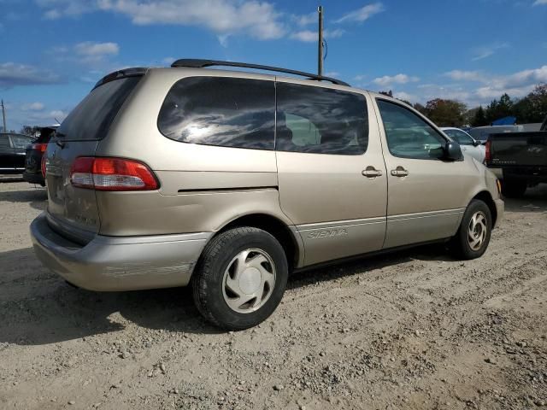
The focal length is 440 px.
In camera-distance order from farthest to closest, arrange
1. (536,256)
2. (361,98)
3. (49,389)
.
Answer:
(536,256) > (361,98) > (49,389)

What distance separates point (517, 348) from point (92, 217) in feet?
9.32

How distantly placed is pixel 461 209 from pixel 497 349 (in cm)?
209

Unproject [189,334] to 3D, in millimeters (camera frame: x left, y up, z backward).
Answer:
(589, -905, -3068)

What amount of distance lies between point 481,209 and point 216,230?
11.0 feet

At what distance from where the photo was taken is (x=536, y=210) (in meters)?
8.31

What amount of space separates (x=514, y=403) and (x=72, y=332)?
9.16 ft

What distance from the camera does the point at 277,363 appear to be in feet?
8.85

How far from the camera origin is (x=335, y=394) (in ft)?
7.84

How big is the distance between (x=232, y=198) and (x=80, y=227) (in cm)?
100

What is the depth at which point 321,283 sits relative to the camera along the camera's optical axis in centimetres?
412

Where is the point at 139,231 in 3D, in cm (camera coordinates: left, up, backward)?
(80, -16, -264)

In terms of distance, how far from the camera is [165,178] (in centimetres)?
266

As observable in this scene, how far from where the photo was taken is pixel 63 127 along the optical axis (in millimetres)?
3357

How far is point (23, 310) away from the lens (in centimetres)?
341

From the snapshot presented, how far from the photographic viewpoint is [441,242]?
4660 mm

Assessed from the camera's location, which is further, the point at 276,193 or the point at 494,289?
the point at 494,289

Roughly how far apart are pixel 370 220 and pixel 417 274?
1016mm

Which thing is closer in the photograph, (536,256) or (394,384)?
(394,384)

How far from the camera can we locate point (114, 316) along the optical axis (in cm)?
332

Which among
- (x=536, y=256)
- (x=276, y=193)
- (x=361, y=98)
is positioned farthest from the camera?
(x=536, y=256)

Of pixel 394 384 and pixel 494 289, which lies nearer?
pixel 394 384

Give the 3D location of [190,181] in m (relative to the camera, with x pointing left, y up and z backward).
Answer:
(0.52, 0.15, -2.74)
